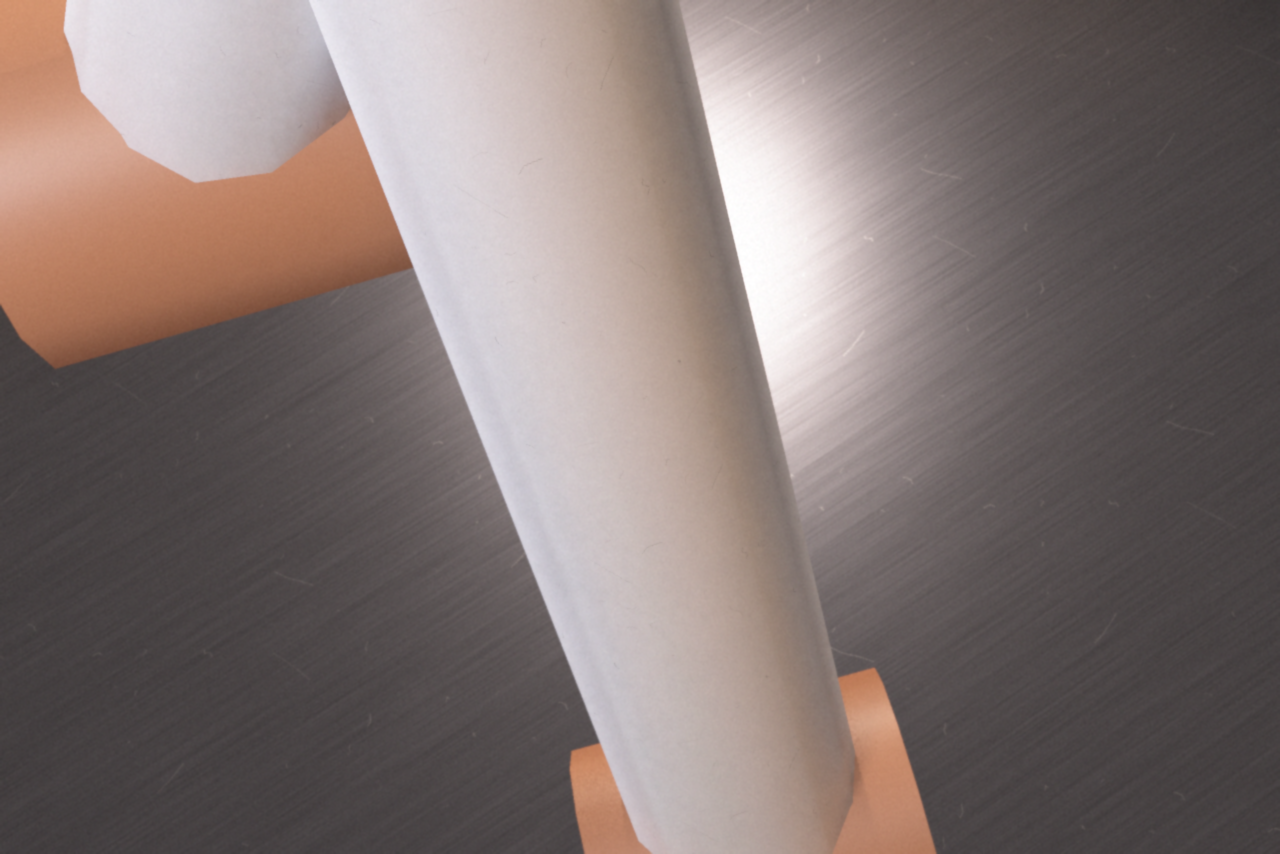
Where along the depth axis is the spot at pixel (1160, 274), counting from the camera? ~102.1 centimetres
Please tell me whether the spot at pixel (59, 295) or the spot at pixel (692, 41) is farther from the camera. The spot at pixel (692, 41)
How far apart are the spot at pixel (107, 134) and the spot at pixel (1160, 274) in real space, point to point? ~66.0 centimetres
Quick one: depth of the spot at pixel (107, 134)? ~48.4 centimetres
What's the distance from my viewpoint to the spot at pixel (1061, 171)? ~106.3 centimetres
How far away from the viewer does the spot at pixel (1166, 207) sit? ~104.1 centimetres
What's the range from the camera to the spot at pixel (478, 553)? ~100.3 centimetres
